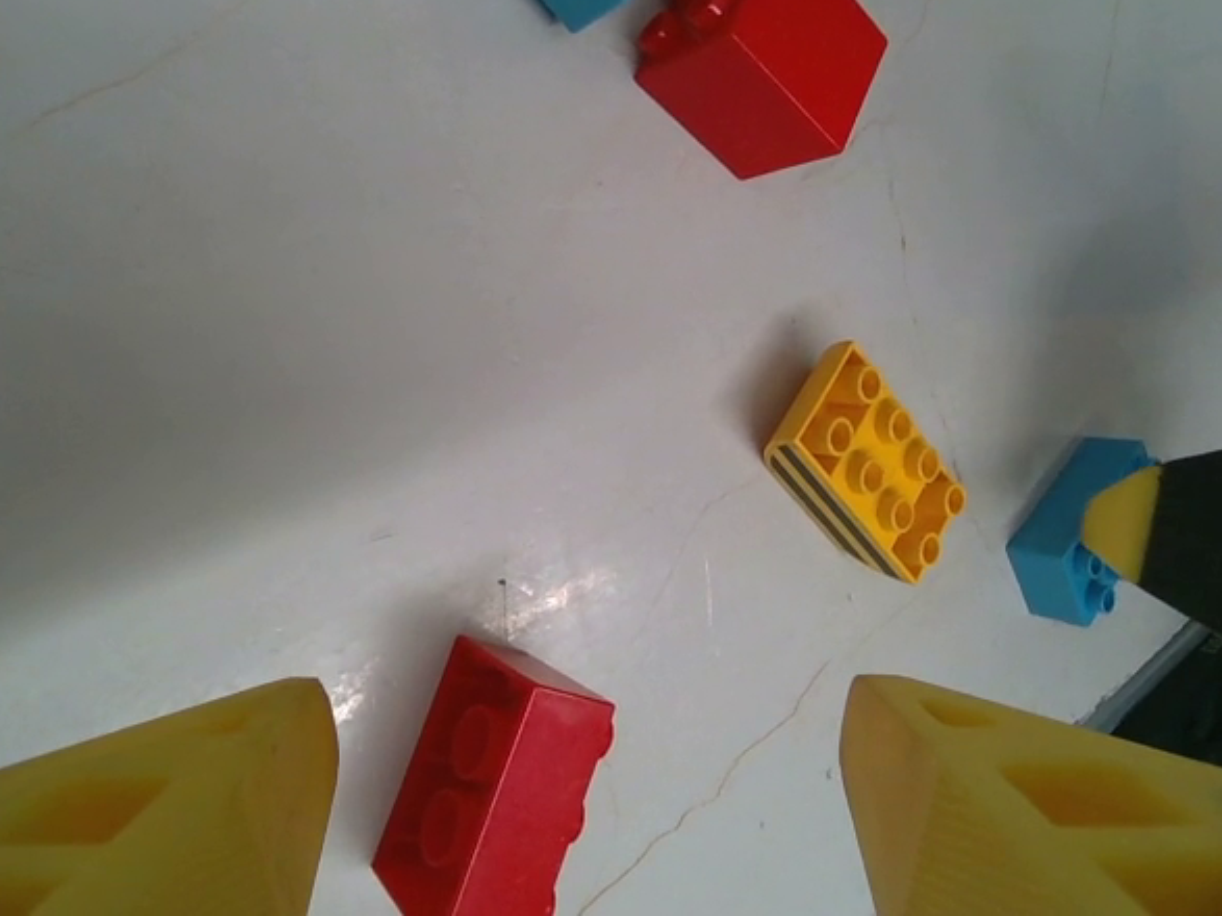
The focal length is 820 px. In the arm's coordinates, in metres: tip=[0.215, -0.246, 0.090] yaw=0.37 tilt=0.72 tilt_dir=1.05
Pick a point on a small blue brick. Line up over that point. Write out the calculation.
Small blue brick: pixel (1064, 581)
Where the gripper would land: (365, 595)
Error right in the image: about 0.224 m
Error up in the image: about -0.025 m
Image right, in the arm's axes = (cos(yaw), sin(yaw)) = (cos(0.37), sin(0.37)) = (0.932, 0.362)
Image up, in the arm's axes = (-sin(yaw), cos(yaw)) = (-0.362, 0.932)
Move = error right * image right + error up * image up = 0.224 * (0.932, 0.362) + (-0.025) * (-0.362, 0.932) = (0.218, 0.058) m
Target = tip + move = (0.215, -0.246) + (0.218, 0.058) = (0.433, -0.188) m
Distance to move = sqrt(0.218^2 + 0.058^2) = 0.226 m
Lined up to begin with (within 0.02 m)? 0.226 >= 0.02, so no
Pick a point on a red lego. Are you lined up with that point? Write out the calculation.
Red lego: pixel (765, 53)
Where the gripper would land: (365, 595)
Error right in the image: about 0.071 m
Error up in the image: about 0.105 m
Image right, in the arm's axes = (cos(yaw), sin(yaw)) = (cos(0.37), sin(0.37)) = (0.932, 0.362)
Image up, in the arm's axes = (-sin(yaw), cos(yaw)) = (-0.362, 0.932)
Move = error right * image right + error up * image up = 0.071 * (0.932, 0.362) + 0.105 * (-0.362, 0.932) = (0.028, 0.124) m
Target = tip + move = (0.215, -0.246) + (0.028, 0.124) = (0.243, -0.122) m
Distance to move = sqrt(0.028^2 + 0.124^2) = 0.127 m
Lined up (within 0.02 m)? 0.127 >= 0.02, so no
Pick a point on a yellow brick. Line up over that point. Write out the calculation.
Yellow brick: pixel (852, 456)
Where the gripper would land: (365, 595)
Error right in the image: about 0.116 m
Error up in the image: about 0.022 m
Image right, in the arm's axes = (cos(yaw), sin(yaw)) = (cos(0.37), sin(0.37)) = (0.932, 0.362)
Image up, in the arm's axes = (-sin(yaw), cos(yaw)) = (-0.362, 0.932)
Move = error right * image right + error up * image up = 0.116 * (0.932, 0.362) + 0.022 * (-0.362, 0.932) = (0.100, 0.062) m
Target = tip + move = (0.215, -0.246) + (0.100, 0.062) = (0.315, -0.184) m
Distance to move = sqrt(0.100^2 + 0.062^2) = 0.118 m
Lined up to begin with (within 0.02 m)? 0.118 >= 0.02, so no
